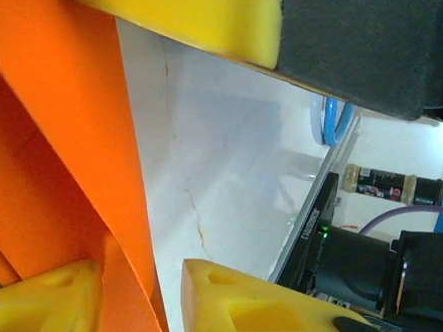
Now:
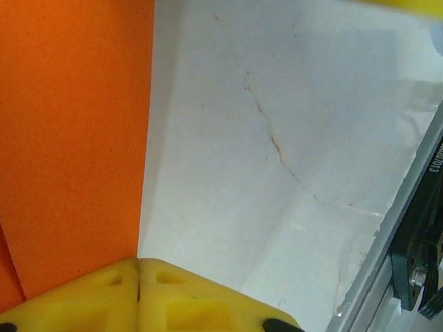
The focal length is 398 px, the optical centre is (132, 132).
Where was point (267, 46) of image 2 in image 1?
[204, 155]
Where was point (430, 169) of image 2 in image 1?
[301, 236]
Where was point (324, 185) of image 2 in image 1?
[229, 260]
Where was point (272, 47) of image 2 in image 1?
[208, 156]
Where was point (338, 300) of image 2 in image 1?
out of view
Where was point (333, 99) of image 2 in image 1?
[244, 189]
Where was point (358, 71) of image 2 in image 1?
[263, 165]
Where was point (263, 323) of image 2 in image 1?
on the gripper
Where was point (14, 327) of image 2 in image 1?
on the gripper
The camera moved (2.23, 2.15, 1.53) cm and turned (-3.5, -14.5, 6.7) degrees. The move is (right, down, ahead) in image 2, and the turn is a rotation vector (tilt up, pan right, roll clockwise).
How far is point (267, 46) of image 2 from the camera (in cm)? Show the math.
Same point in image 1: (204, 155)
Lens distortion: small
Corrected for the turn = (204, 155) rotated by (3.5, 14.5, -6.7) degrees = (316, 116)
Disparity in y = 116 - 46 = 70 px
Pixels from centre = 116 - 132 = -16 px
Depth = (focal length * move down - pixels from centre * move ahead) / disparity = (398 * 2.15 - (-16) * 1.53) / 70 = (855.7 - (-24.48)) / 70 = 880.18 / 70 = 12.6 cm
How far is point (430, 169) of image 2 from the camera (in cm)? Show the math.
Same point in image 1: (301, 236)
Lens distortion: small
Corrected for the turn = (301, 236) rotated by (3.5, 14.5, -6.7) degrees = (446, 195)
Disparity in y = 195 - 169 = 26 px
Pixels from centre = 195 - 132 = 63 px
Depth = (focal length * move down - pixels from centre * move ahead) / disparity = (398 * 2.15 - 63 * 1.53) / 26 = (855.7 - 96.39) / 26 = 759.31 / 26 = 29.2 cm
